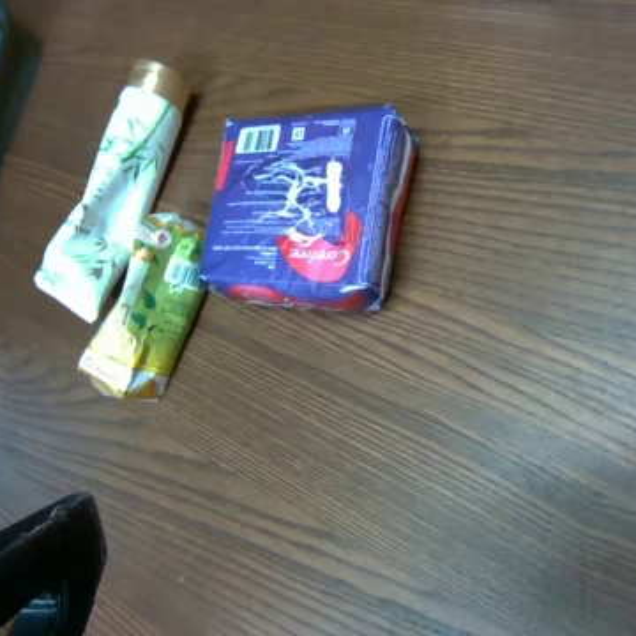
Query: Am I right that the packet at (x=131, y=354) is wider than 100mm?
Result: no
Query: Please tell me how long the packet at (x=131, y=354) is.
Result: My estimate is 136mm.
